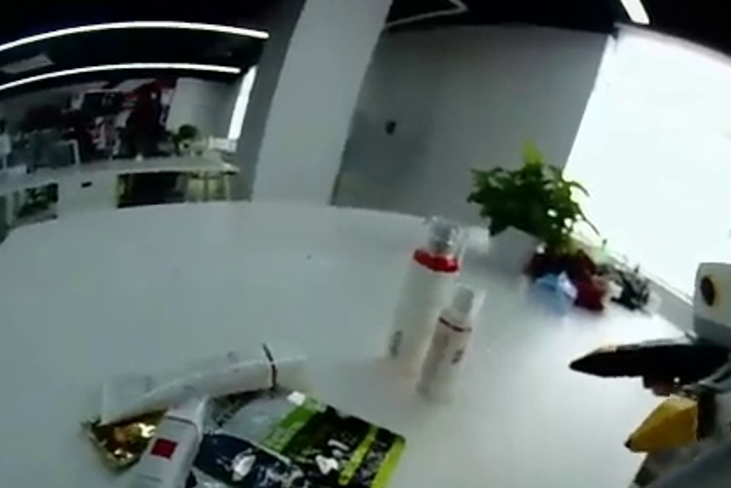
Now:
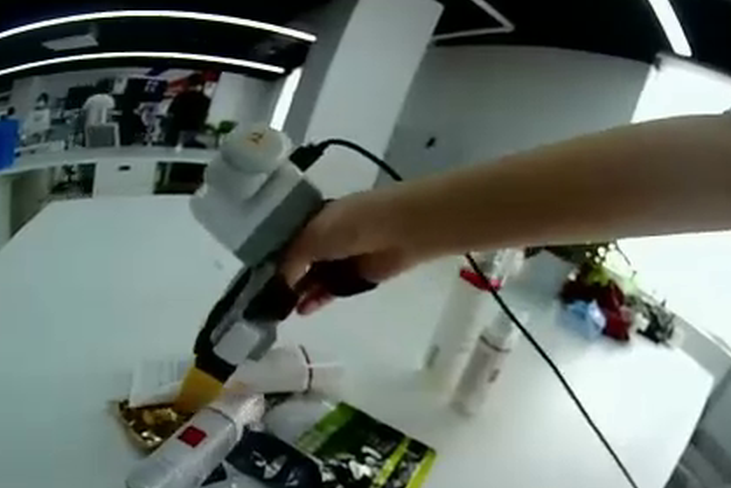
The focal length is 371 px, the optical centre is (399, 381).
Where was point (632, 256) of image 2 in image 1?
[598, 225]
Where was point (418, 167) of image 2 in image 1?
[379, 153]
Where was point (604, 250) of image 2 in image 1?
[570, 221]
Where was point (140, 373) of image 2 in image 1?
[109, 390]
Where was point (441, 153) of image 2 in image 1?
[401, 137]
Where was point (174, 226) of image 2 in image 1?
[136, 238]
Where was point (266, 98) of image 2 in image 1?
[225, 100]
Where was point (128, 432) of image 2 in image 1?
[101, 452]
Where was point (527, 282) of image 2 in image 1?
[493, 259]
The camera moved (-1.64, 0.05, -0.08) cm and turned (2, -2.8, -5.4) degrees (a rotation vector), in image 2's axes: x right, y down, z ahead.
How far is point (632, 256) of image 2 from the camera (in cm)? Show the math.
In image 1: (598, 225)
Lens distortion: too large to triangulate
Depth ≈ 187.0 cm
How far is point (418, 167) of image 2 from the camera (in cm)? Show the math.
In image 1: (379, 153)
Lens distortion: too large to triangulate
Depth ≈ 289.3 cm
